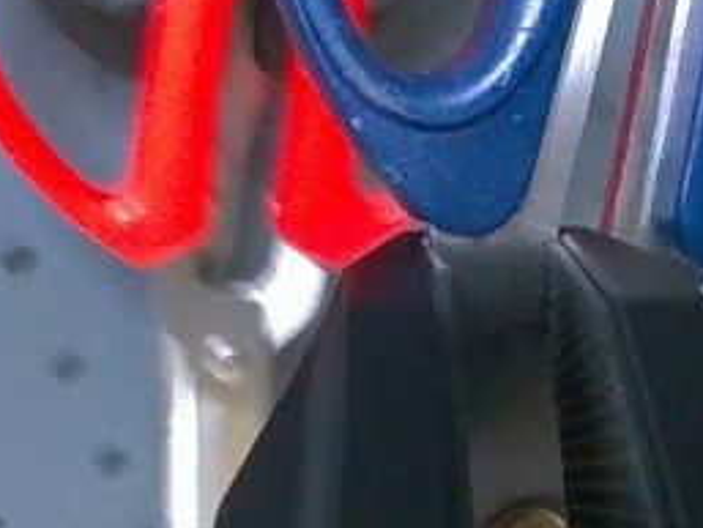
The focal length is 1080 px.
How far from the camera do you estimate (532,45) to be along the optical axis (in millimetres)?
86

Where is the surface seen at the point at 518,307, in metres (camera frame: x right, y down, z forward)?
(0.015, 0.004, 0.094)

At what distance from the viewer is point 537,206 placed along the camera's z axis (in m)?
0.09

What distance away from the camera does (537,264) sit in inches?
3.70

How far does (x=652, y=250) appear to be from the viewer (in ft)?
0.32

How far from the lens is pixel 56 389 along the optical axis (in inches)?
8.44

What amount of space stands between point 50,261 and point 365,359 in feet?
0.45

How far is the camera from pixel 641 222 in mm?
97

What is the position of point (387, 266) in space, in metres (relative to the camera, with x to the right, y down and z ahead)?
(0.003, 0.000, 0.084)

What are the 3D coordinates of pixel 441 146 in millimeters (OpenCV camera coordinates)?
(7, -10, 87)

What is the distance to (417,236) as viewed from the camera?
8.9 cm

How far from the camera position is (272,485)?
7.0 cm

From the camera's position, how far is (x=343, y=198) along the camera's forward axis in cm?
14.3
